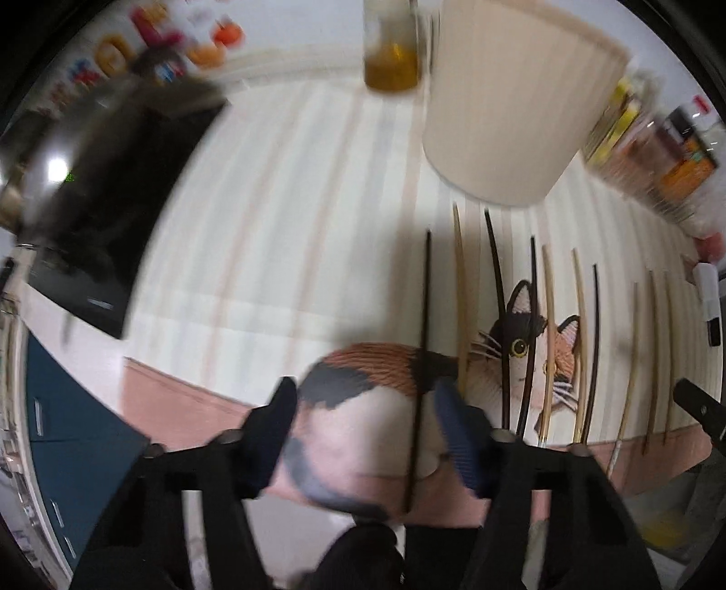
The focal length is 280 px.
Input: If you measured straight from point (330, 237) to point (541, 298) with a ruler, what would you get?
Options: 13 inches | 6 inches | 28 inches | 59 inches
Output: 6 inches
Input: What's the distance from my viewpoint to point (541, 298)?
Options: 14 inches | 7 inches
Output: 7 inches
Input: camera to point (243, 395) distance pls
Options: 6 inches | 13 inches
Output: 6 inches
